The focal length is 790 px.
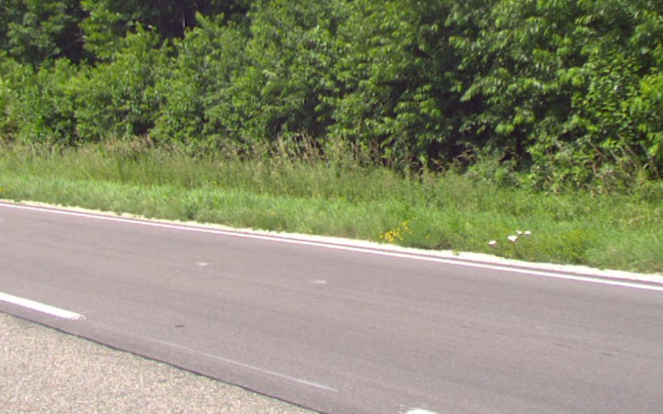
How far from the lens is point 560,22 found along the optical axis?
12.3 m

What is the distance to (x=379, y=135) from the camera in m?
14.1

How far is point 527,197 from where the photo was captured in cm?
1118

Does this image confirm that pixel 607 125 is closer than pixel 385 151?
Yes

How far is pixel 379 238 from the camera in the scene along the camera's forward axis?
990cm

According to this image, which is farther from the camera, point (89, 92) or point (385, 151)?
point (89, 92)

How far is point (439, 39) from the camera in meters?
13.9

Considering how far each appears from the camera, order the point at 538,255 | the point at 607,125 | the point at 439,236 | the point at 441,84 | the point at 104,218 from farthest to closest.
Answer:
the point at 441,84 → the point at 104,218 → the point at 607,125 → the point at 439,236 → the point at 538,255

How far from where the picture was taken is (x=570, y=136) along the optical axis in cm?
1278

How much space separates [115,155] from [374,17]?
826 cm

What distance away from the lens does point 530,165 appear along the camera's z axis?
44.2 ft

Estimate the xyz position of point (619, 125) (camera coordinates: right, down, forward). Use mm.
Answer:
(4060, -1153, 11686)

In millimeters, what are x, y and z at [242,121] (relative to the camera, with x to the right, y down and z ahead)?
(-1941, -1803, 16937)

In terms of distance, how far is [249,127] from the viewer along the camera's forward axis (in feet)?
54.4

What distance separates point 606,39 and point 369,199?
4470 mm

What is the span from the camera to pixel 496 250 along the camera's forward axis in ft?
29.1

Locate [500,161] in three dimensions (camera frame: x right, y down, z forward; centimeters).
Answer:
(275, -75, 1327)

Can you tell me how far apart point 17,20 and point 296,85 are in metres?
29.9

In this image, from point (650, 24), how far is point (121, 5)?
3552 centimetres

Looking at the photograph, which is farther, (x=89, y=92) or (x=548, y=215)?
(x=89, y=92)

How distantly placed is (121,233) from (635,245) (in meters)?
6.38

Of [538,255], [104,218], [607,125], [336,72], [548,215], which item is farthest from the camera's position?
[336,72]

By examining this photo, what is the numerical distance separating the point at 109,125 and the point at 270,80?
6.58m
